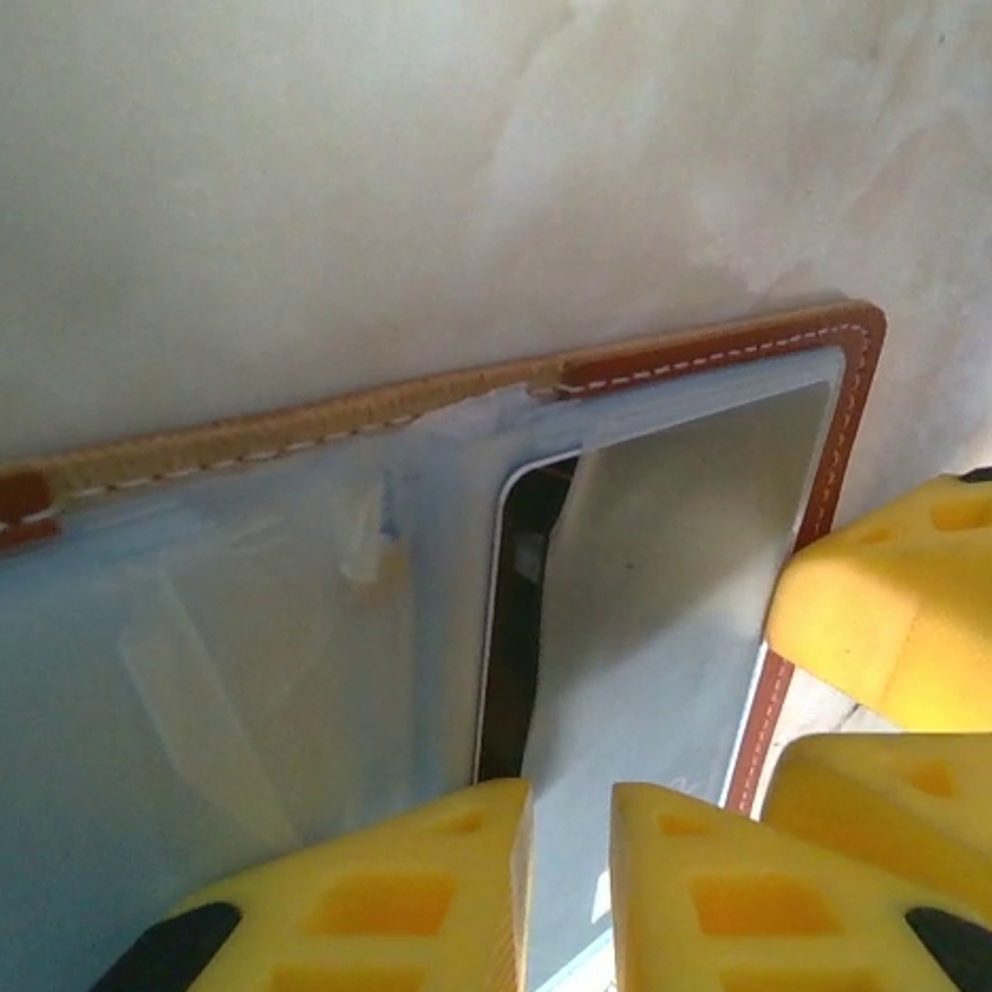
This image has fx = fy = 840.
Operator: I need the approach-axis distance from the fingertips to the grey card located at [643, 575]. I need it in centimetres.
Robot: 1.5
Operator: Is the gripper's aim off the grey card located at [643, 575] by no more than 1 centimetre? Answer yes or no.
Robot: No.
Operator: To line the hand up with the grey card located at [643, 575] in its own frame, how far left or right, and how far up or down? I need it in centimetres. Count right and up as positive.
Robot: 0.8, 2.3
